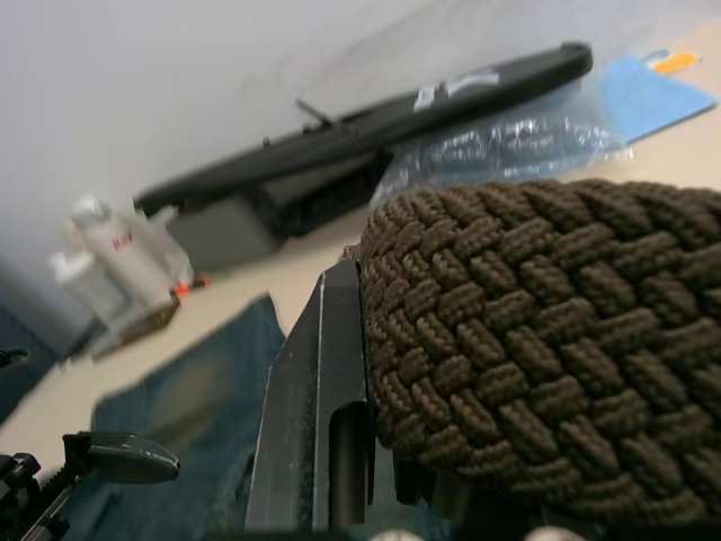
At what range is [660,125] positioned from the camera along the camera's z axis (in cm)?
49.0

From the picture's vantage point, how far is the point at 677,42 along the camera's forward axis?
2.133 ft

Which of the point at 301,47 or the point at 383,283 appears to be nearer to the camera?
the point at 383,283

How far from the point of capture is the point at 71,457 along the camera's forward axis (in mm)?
243

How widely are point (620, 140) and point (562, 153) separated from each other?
0.181 feet

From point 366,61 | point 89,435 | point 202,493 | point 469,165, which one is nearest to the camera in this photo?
point 89,435

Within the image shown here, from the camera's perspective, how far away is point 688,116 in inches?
18.94

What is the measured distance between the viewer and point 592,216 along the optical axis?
0.197 ft

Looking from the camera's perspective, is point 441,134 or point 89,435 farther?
point 441,134

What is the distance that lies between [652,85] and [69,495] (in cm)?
73.8

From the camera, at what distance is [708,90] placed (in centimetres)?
50.6

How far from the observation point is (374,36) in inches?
27.19

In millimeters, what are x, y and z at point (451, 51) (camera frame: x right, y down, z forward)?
(143, -338, 687)

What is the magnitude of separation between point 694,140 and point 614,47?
1.000 ft

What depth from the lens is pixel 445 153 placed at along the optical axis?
0.53 metres

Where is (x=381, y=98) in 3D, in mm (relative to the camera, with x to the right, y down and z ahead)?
(36, -281, 736)

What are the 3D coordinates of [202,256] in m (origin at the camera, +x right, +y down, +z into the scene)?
(-0.288, -0.019, 0.807)

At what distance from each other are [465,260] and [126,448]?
25.0cm

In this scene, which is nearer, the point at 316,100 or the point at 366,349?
the point at 366,349

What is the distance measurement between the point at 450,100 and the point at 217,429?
0.45 m

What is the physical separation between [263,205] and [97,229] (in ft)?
0.97

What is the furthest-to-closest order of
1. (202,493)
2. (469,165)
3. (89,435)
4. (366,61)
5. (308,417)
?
(366,61) → (469,165) → (202,493) → (89,435) → (308,417)

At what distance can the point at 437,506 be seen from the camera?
0.06 m
